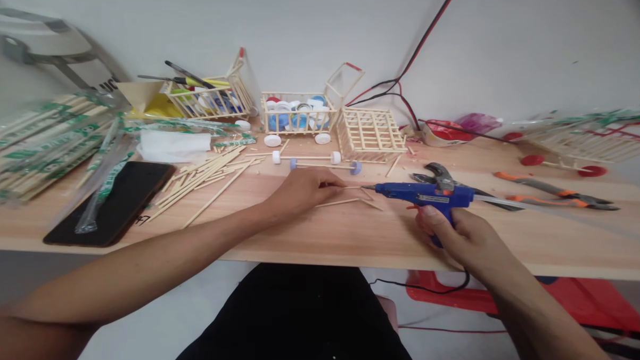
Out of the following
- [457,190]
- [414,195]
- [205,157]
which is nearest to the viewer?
[457,190]

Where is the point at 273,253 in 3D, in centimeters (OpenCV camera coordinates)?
(-6.0, 12.2, 21.2)

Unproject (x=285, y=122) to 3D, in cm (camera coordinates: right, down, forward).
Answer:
(-6.6, -14.3, 30.6)

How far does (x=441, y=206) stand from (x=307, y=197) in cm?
16.1

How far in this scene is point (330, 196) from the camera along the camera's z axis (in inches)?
10.24

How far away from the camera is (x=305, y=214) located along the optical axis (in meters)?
0.258

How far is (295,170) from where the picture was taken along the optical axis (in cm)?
23.0

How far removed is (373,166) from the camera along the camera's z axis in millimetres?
347

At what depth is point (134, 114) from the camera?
0.862 feet

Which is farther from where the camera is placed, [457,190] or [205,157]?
[205,157]

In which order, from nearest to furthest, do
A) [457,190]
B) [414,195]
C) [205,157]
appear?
[457,190] → [414,195] → [205,157]

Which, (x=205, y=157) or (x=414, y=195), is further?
(x=205, y=157)

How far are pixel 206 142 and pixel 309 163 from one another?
201 millimetres

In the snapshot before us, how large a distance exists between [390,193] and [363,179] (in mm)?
86

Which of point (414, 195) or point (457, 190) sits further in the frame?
point (414, 195)

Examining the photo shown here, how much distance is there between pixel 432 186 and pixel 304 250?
0.631 ft

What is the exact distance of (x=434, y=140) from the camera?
398mm

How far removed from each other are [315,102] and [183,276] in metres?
0.386

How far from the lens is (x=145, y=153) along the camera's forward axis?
0.262 meters

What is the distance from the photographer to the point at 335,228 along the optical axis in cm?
25.2

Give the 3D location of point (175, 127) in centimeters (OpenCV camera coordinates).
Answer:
(-26.8, -12.8, 28.8)

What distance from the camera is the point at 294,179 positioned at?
0.710 ft

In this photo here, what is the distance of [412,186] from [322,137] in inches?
8.20
